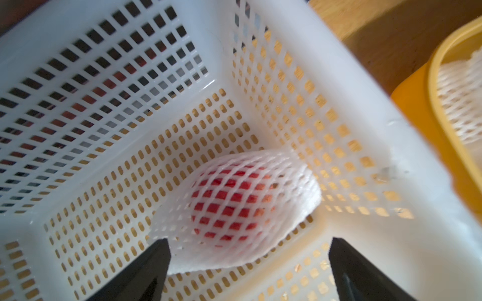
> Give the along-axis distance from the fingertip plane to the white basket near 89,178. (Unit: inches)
3.6 in
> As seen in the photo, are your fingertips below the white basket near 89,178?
yes
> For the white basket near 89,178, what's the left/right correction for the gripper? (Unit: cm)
left 17.4 cm
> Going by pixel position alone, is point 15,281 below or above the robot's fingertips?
below
